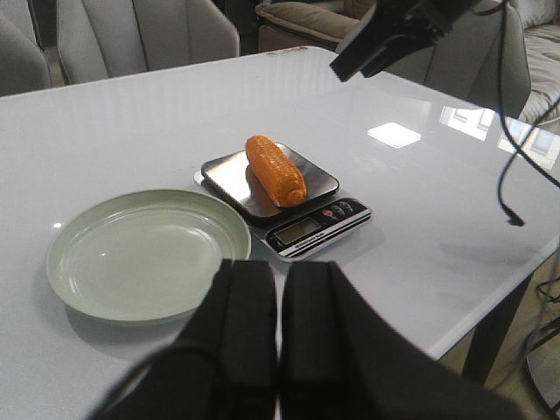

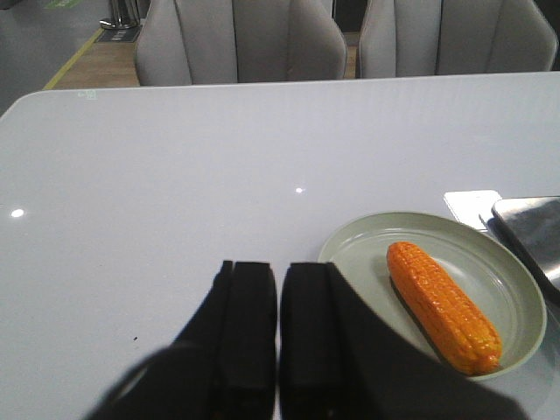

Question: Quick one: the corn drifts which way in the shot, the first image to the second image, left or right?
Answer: Right.

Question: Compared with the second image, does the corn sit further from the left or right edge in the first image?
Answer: Right.

